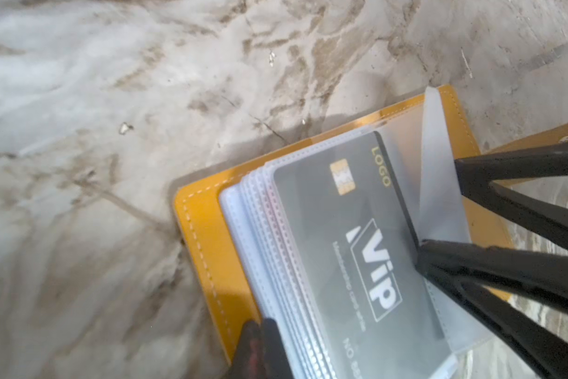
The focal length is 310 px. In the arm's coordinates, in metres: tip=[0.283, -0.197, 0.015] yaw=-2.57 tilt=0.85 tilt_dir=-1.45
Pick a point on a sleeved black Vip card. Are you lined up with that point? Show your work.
Sleeved black Vip card: pixel (340, 197)
Where the gripper would land if lowered straight down: (244, 339)
Gap right in the image ~ 0.029 m
Gap up in the image ~ 0.042 m
Image right, in the arm's axes = (cos(yaw), sin(yaw)) = (cos(-2.57), sin(-2.57)) = (-0.841, -0.541)
Image up, in the arm's axes = (-sin(yaw), cos(yaw)) = (0.541, -0.841)
Move = gap right * image right + gap up * image up = 0.029 * (-0.841, -0.541) + 0.042 * (0.541, -0.841) = (-0.002, -0.051) m
Goal = tip + move = (0.283, -0.197) + (-0.002, -0.051) = (0.281, -0.248) m
Length of the move = sqrt((-0.002)**2 + (-0.051)**2) = 0.051 m
Lined up (within 0.02 m)? 0.051 >= 0.02, so no
